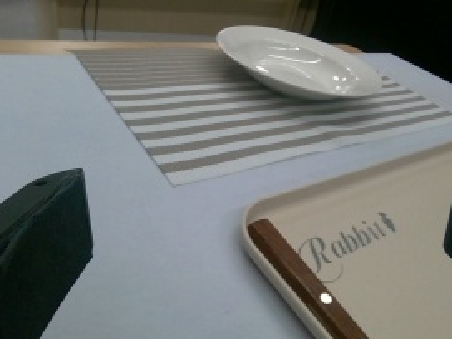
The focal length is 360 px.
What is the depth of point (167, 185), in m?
0.25
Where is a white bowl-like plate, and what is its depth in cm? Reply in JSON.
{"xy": [301, 67], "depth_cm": 50.4}
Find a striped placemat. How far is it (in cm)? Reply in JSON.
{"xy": [215, 127], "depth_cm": 33.3}
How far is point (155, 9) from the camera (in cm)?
157.4
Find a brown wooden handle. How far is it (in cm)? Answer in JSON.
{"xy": [271, 245], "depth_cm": 21.0}
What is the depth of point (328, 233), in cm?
24.6
